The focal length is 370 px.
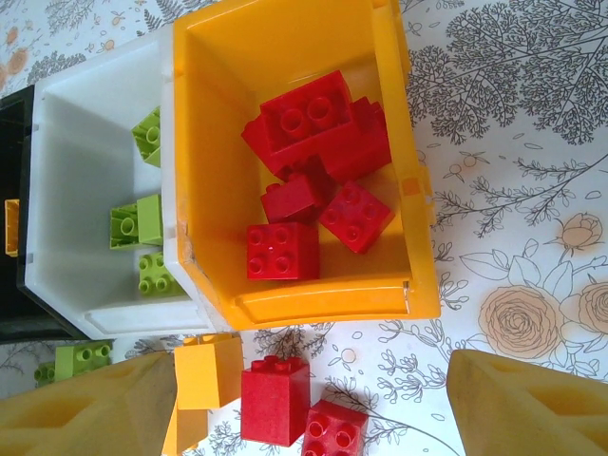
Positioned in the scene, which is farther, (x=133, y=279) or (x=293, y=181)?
(x=133, y=279)

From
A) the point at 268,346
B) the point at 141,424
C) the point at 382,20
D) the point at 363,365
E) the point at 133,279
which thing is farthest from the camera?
the point at 133,279

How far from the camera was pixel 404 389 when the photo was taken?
21.3 centimetres

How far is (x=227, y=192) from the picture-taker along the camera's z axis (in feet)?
0.717

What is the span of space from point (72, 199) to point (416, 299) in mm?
235

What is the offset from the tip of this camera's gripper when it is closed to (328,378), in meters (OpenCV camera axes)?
(0.012, 0.058, 0.137)

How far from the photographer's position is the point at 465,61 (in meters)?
0.225

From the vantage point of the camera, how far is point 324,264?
236 mm

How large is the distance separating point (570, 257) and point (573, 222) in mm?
19

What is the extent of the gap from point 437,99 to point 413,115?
0.66 inches

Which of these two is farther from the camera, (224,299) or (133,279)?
(133,279)

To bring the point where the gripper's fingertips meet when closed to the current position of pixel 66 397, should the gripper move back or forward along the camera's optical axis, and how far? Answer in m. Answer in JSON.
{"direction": "back", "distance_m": 0.023}

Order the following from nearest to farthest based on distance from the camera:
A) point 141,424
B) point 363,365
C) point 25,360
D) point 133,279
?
point 141,424
point 363,365
point 133,279
point 25,360

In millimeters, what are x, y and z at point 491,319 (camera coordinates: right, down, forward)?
(101, 50, 201)

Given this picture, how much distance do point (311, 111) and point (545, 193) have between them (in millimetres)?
134

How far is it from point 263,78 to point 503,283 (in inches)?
7.77

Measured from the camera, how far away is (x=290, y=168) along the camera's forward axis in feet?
0.723

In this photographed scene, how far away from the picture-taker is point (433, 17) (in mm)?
236

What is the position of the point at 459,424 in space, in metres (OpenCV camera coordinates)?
(0.037, 0.047, 0.088)

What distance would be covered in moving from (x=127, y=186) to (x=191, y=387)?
0.170 metres

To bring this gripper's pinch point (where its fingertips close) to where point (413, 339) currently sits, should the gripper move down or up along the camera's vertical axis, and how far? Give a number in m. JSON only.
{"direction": "down", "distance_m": 0.029}

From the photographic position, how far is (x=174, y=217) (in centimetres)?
19.2

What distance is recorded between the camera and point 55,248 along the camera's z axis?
0.788 ft

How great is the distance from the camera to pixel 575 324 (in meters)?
0.186

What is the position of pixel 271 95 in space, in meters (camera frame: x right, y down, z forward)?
(-0.025, -0.094, 0.265)

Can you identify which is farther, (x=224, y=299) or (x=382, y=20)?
(x=224, y=299)

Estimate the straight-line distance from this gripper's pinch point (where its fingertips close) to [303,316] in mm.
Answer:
112
